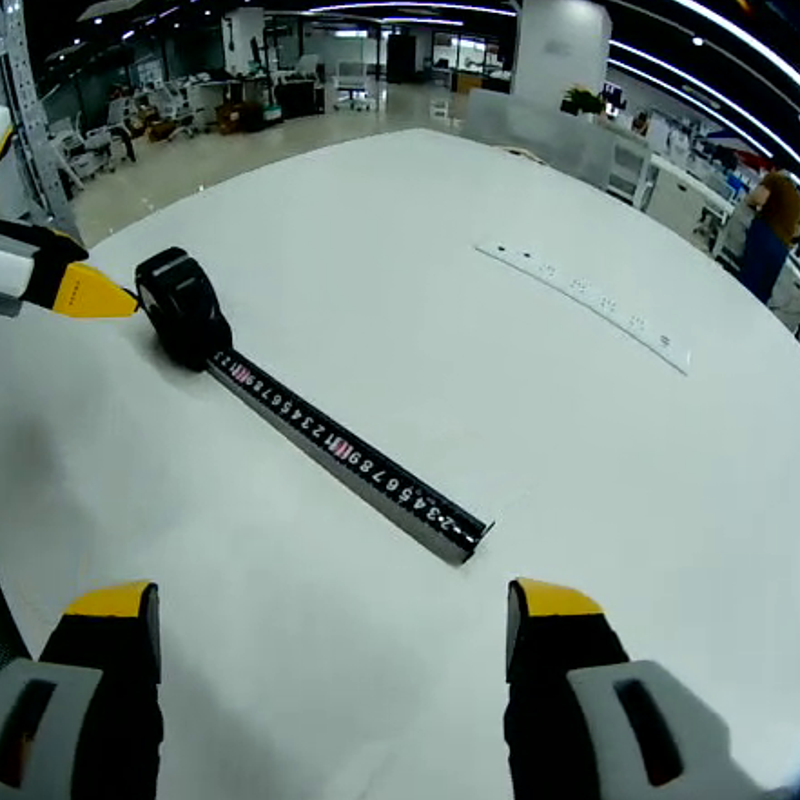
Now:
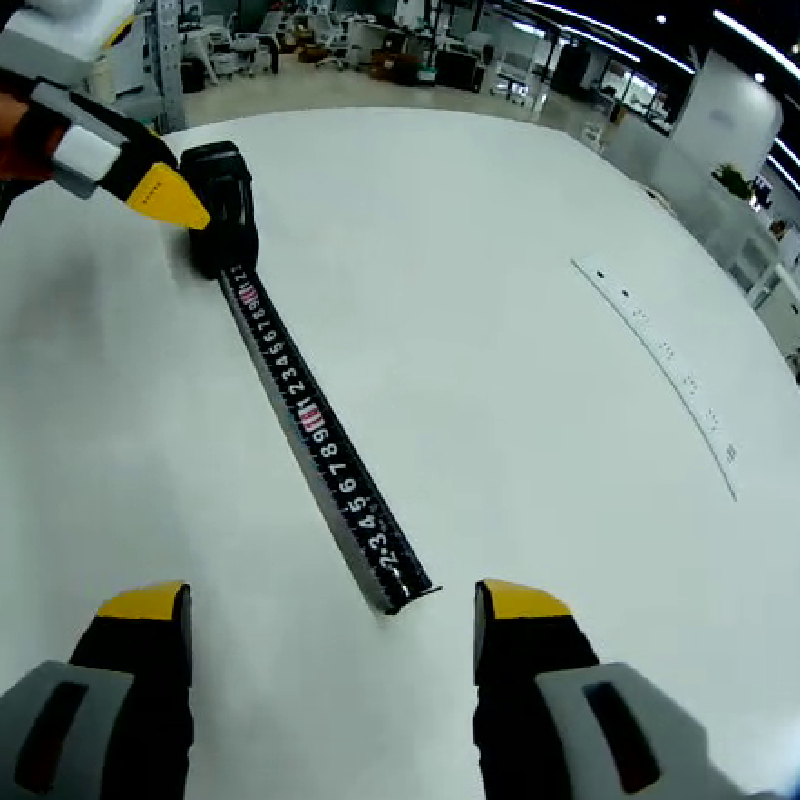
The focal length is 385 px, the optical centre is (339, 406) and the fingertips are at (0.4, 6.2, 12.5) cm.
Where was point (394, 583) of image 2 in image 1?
[459, 537]
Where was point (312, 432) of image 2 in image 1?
[347, 458]
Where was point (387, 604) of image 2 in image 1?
[463, 554]
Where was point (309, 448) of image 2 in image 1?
[352, 471]
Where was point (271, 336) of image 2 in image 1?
[277, 399]
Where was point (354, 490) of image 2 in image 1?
[399, 486]
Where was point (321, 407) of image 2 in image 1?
[345, 436]
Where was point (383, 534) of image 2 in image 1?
[434, 506]
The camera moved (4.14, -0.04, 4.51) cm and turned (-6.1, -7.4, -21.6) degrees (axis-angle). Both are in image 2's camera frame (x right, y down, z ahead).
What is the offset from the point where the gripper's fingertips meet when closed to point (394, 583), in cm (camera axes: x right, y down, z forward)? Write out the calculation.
Match in image 1: (459, 537)
Lens distortion: small
With the camera's turn undone = (459, 537) rotated by (6.1, 7.4, 21.6) degrees = (459, 542)
Disparity in x = 459 − 394 = 65 px
Pixels from centre = 459 − 339 = 120 px
Depth = (focal length × move right − pixels from centre × move ahead) ÷ disparity = (385 × 4.14 − 120 × 4.51) ÷ 65 = (1593.9 − 541.2) ÷ 65 = 1052.7 ÷ 65 = 16.2 cm
Right of the camera ≈ 2.5 cm
Down from the camera ≈ 8.1 cm
From the fingertips = (right, down, depth) − fingertips = (2.5, 8.1, 16.2) − (0.4, 6.2, 12.5) = (2.1, 1.9, 3.7) cm
Between the fingers? no
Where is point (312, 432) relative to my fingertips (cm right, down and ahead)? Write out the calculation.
Match in image 1: (347, 458)
Lens distortion: small
With the camera's turn undone = (347, 458) rotated by (6.1, 7.4, 21.6) degrees = (384, 426)
Disparity in x = 384 − 312 = 72 px
Pixels from centre = 384 − 339 = 45 px
Depth = (focal length × move right − pixels from centre × move ahead) ÷ disparity = (385 × 4.14 − 45 × 4.51) ÷ 72 = (1593.9 − 202.95) ÷ 72 = 1390.95 ÷ 72 = 19.3 cm
Right of the camera = (x − centre x) × depth ÷ focal length = (312 − 339) × 19.3 ÷ 385 = -1.4 cm
Down from the camera = (y − centre y) × depth ÷ focal length = (432 − 406) × 19.3 ÷ 385 = 1.3 cm
From the fingertips = (right, down, depth) − fingertips = (-1.4, 1.3, 19.3) − (0.4, 6.2, 12.5) = (-1.8, -4.9, 6.8) cm
Between the fingers? no
